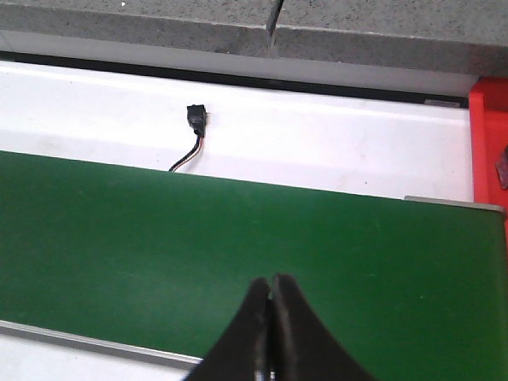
> Determine how far the end effector tips are from the red tray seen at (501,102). Give it in millimeters. Just the number.
437
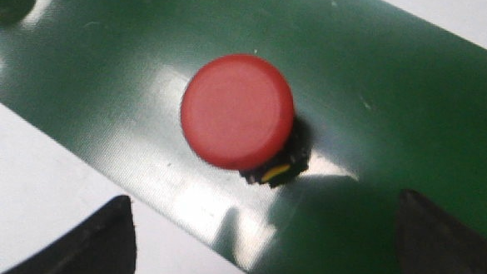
> Determine how far the end effector tips are from the red button. Give it in millimeters. Just the number.
36
